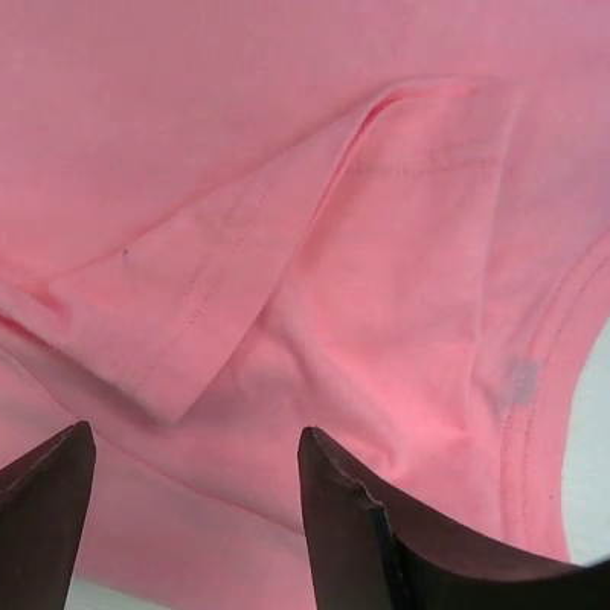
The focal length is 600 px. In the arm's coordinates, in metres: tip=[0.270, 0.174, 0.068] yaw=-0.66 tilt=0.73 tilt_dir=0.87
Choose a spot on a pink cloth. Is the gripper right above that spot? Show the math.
Pink cloth: at (197, 227)
Spot straight below the gripper: (195, 409)
Error right in the picture ≈ 0.001 m
Error up in the picture ≈ 0.056 m
Picture right, in the arm's axes = (cos(yaw), sin(yaw)) = (cos(-0.66), sin(-0.66)) = (0.790, -0.613)
Picture up, in the arm's axes = (-sin(yaw), cos(yaw)) = (0.613, 0.790)
Move = error right · picture right + error up · picture up = 0.001 · (0.790, -0.613) + 0.056 · (0.613, 0.790) = (0.035, 0.044) m
Goal = tip + move = (0.270, 0.174) + (0.035, 0.044) = (0.305, 0.218) m
Length of the move = √(0.035² + 0.044²) = 0.056 m
Lined up (within 0.02 m)? 0.056 ≥ 0.02, so no
